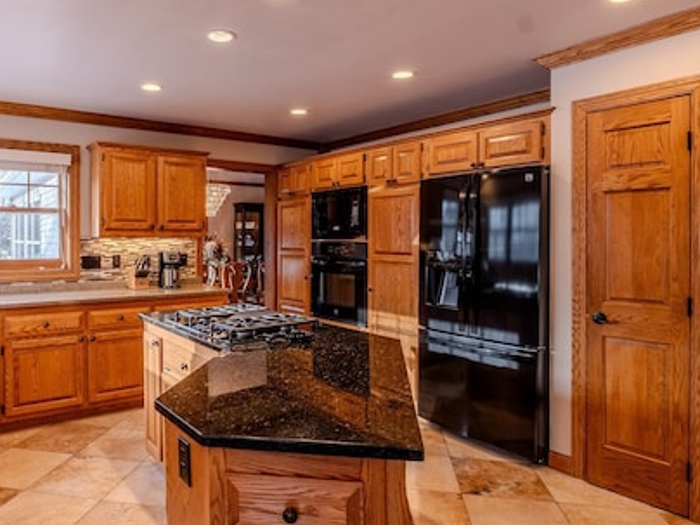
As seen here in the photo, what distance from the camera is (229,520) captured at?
50.3 inches

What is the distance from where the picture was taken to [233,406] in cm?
145

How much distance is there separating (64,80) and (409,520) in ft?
11.0

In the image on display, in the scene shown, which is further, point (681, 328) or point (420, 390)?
point (420, 390)

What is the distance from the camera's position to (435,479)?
3111 mm

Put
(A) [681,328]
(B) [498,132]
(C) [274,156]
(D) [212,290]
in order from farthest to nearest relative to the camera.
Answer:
(C) [274,156]
(D) [212,290]
(B) [498,132]
(A) [681,328]

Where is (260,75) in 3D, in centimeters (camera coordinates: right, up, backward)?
(-58, 121, -335)

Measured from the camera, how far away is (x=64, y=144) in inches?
159

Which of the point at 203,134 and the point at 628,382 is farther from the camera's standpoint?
the point at 203,134

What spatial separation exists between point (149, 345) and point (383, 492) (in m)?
1.98

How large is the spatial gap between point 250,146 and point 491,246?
274 centimetres

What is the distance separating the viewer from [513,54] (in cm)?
314

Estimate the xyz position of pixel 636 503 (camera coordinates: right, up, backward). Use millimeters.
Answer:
(1410, -1203, -2972)

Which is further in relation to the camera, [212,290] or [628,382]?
[212,290]

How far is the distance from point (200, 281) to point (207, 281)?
20cm

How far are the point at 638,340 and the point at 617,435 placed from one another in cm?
52

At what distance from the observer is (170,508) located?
1.45 metres

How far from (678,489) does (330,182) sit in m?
3.01

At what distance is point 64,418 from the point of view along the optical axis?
3.69 meters

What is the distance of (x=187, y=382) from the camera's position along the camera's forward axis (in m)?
1.67

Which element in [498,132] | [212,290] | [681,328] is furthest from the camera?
[212,290]

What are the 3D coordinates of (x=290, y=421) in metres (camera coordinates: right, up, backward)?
(-0.16, -0.40, -1.36)

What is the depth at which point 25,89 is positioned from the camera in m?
3.42
